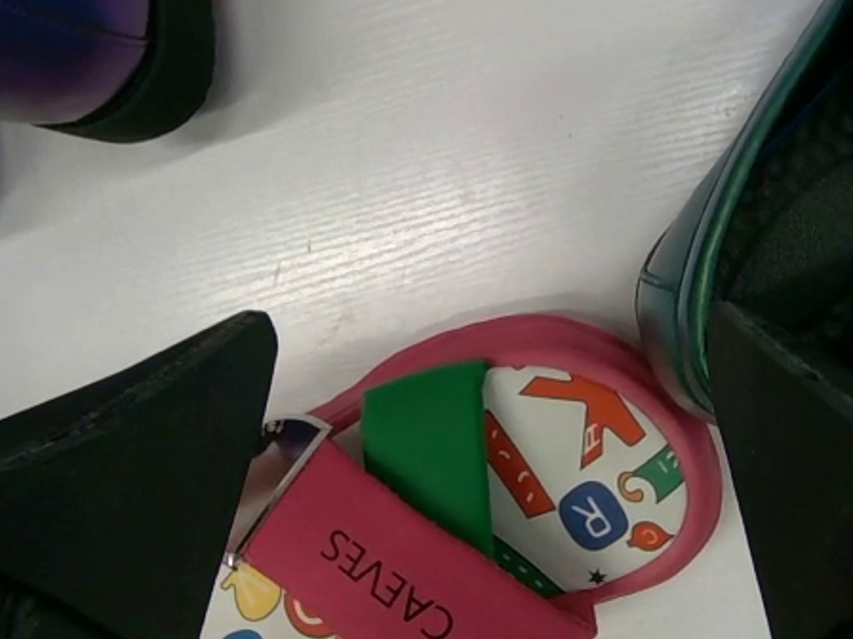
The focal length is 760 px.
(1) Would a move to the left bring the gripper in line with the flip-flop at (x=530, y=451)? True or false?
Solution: false
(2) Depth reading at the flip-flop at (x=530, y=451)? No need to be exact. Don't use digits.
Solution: twenty-six centimetres
